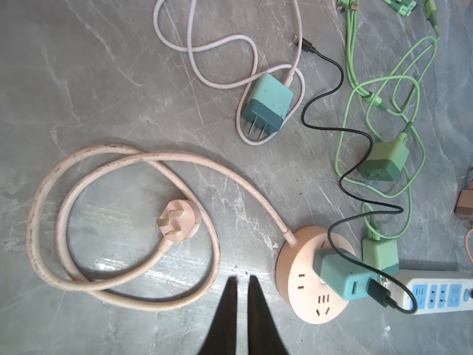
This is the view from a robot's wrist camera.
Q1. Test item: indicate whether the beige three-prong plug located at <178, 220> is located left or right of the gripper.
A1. left

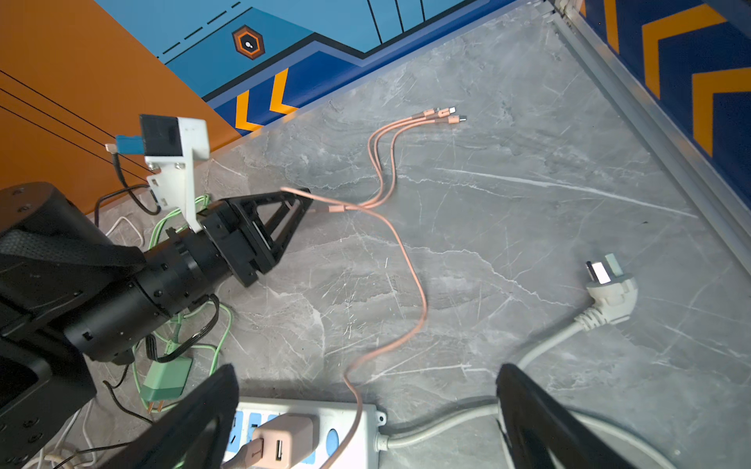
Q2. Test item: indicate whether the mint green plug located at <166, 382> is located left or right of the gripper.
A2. left

